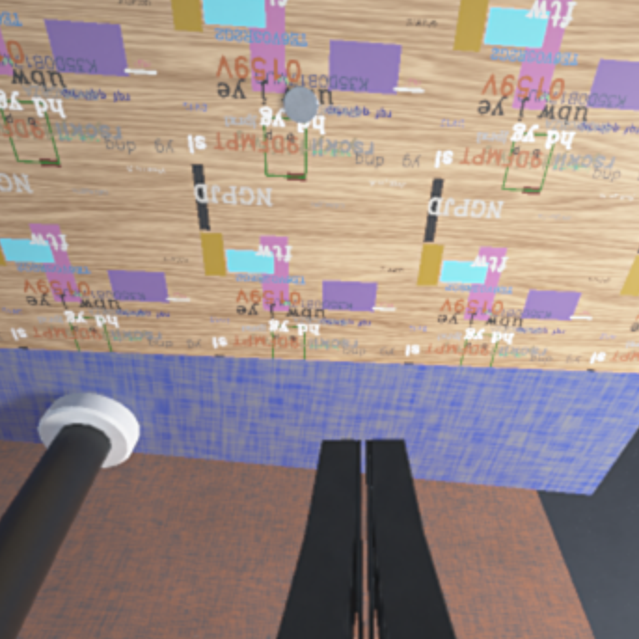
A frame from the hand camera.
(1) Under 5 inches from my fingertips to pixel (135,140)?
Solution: No.
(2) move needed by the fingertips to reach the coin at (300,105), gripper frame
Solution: Left 1.6 inches, up 1.9 inches, forward 10.1 inches.
